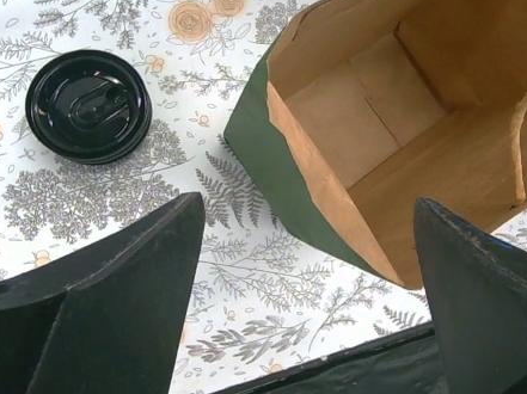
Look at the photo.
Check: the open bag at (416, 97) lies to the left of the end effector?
Nope
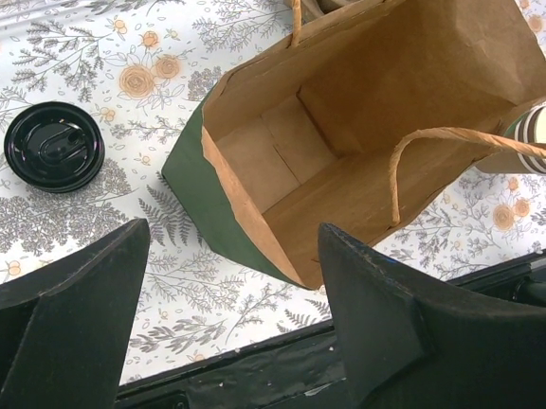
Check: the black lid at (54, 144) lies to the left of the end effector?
Yep
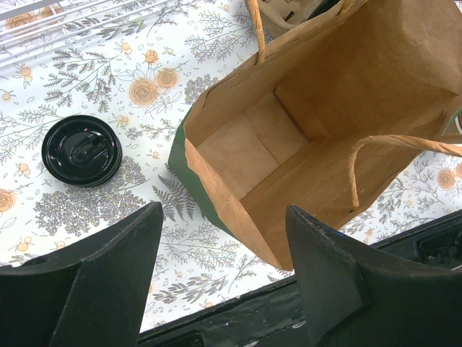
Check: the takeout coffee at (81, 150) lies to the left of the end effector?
Yep
